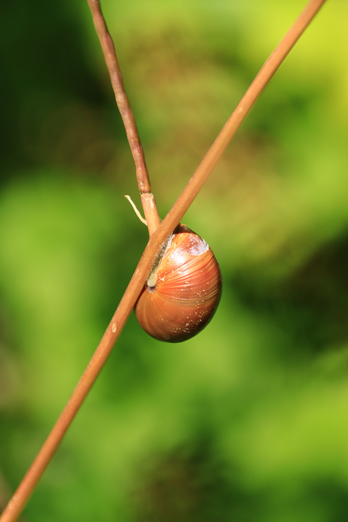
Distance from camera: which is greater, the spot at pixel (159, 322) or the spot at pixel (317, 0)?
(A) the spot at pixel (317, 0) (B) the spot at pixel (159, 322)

(B)

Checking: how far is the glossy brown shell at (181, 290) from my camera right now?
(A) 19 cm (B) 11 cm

(B)

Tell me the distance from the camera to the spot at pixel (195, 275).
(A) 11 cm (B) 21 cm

(A)

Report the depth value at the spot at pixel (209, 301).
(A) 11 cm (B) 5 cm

(A)

